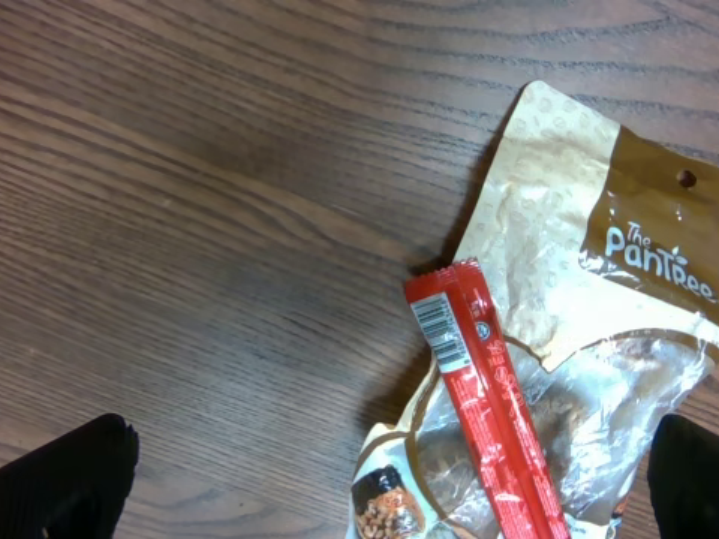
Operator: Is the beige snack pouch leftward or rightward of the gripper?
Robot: right
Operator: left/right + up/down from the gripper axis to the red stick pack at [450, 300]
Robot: 28 millimeters right; 27 millimeters down
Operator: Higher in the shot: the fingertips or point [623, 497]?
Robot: the fingertips
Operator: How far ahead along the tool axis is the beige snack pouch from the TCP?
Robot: about 103 millimeters
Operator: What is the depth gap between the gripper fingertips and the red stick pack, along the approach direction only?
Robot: about 105 millimeters
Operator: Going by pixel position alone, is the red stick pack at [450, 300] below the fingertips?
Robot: no
